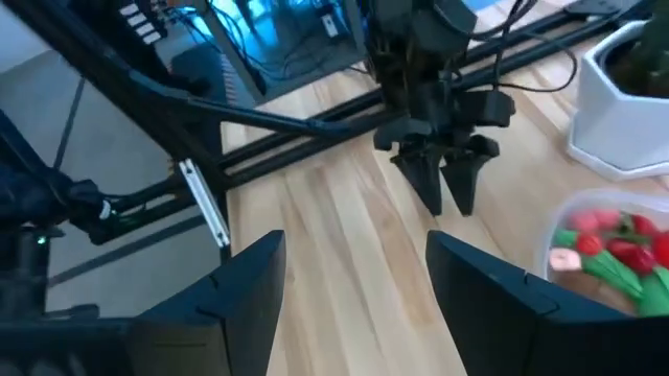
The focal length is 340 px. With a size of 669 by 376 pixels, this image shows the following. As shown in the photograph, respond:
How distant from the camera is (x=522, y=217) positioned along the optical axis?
0.44 m

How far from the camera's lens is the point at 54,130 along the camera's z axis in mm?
2329

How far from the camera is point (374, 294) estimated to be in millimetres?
442

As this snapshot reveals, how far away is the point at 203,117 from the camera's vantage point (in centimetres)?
48.1

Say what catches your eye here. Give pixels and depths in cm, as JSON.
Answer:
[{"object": "tupperware", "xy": [585, 209], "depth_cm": 42.1}]

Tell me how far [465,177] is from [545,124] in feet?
0.67

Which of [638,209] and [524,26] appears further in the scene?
[524,26]

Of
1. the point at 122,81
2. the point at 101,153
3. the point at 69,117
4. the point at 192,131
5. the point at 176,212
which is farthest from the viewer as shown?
the point at 69,117

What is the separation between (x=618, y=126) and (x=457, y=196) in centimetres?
19.5

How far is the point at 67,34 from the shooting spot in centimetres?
35.7

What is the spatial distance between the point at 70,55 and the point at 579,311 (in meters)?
0.49

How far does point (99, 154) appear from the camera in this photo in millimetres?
1968

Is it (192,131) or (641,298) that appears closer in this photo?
(641,298)

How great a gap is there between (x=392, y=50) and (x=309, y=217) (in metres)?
0.27

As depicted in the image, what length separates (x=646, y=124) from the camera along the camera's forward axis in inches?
14.31

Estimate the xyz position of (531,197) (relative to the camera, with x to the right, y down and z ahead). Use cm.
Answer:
(26.7, 1.2, 45.4)

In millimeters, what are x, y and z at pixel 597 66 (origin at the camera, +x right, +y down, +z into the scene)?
(293, -136, 372)

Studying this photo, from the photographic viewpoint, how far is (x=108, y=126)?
6.873ft
